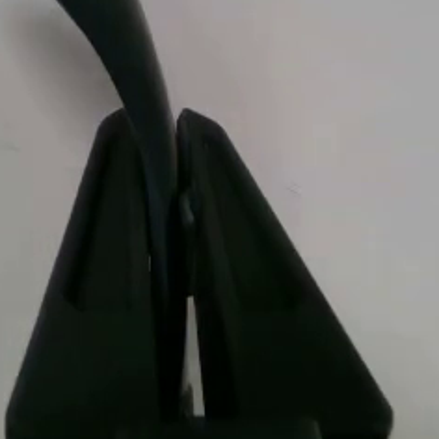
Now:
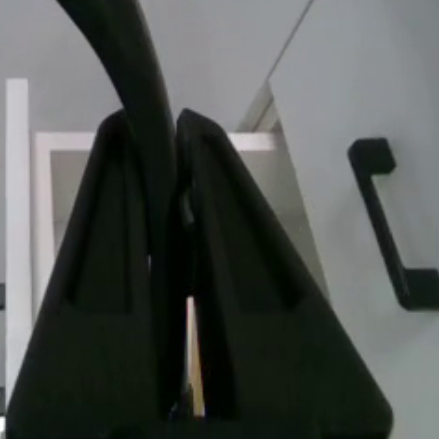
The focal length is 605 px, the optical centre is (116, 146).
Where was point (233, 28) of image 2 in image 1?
out of view
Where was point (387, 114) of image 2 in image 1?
out of view
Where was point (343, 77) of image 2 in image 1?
out of view
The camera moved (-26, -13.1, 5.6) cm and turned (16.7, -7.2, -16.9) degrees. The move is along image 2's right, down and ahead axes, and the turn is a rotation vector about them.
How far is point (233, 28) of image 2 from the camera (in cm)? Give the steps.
Same point in image 1: out of view, so can't triangulate
Estimated depth ~ 63.8 cm
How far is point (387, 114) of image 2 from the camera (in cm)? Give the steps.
Same point in image 1: out of view, so can't triangulate
Estimated depth ~ 36.8 cm
